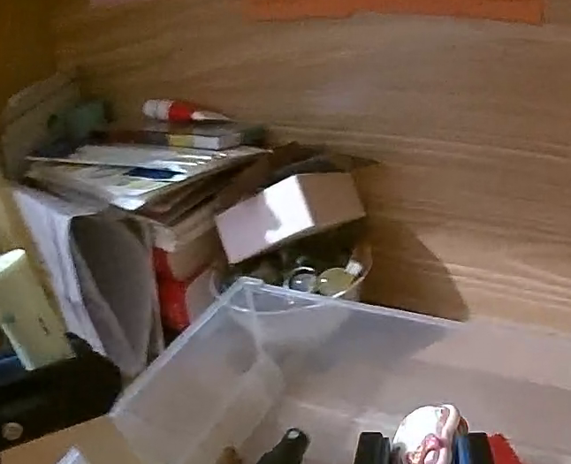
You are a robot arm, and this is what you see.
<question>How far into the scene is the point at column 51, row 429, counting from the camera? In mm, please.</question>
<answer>134 millimetres.</answer>
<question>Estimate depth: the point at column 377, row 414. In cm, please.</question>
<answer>30.3 centimetres.</answer>
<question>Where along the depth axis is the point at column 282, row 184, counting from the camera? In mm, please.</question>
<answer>329 millimetres.</answer>
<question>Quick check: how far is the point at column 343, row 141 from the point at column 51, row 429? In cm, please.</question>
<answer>28.4 centimetres.</answer>
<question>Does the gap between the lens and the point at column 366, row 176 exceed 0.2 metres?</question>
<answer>Yes.</answer>
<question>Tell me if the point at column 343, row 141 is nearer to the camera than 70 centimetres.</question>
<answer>Yes.</answer>
